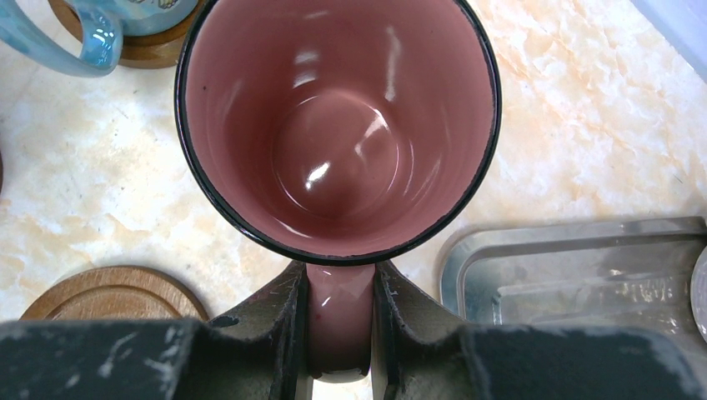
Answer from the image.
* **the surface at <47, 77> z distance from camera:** 22 cm
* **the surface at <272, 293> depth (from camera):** 9 cm
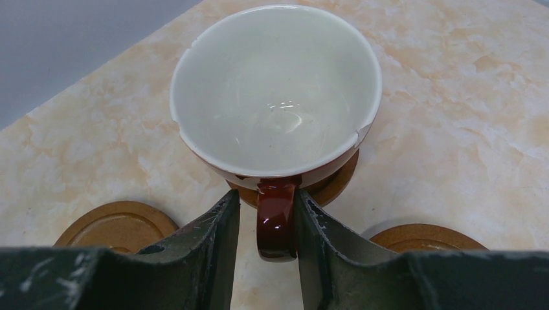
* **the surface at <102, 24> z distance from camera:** 31 cm
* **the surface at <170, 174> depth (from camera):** 23 cm
